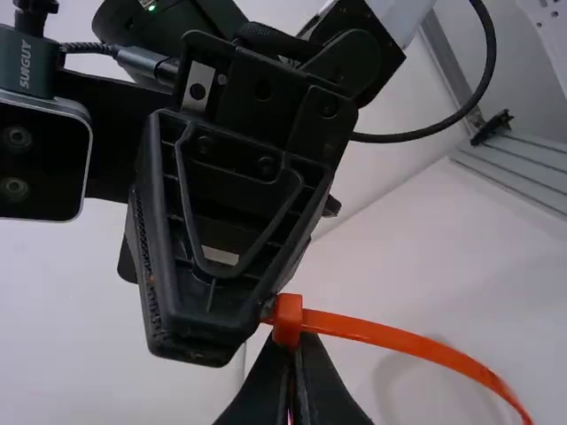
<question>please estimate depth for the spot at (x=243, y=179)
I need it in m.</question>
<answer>0.115 m</answer>
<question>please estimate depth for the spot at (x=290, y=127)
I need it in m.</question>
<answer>0.134 m</answer>
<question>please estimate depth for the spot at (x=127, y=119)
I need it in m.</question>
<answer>0.139 m</answer>
